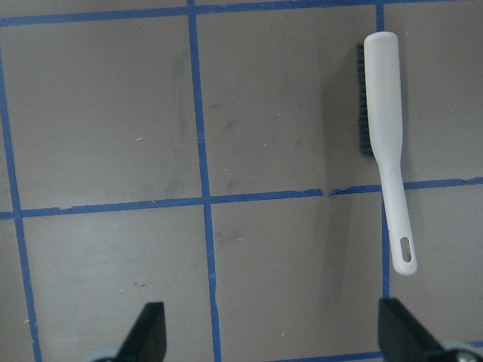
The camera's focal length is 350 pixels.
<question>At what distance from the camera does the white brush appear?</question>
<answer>It's 39.5 cm away.</answer>
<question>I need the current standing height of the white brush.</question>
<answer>Its top is 9.2 cm up.</answer>
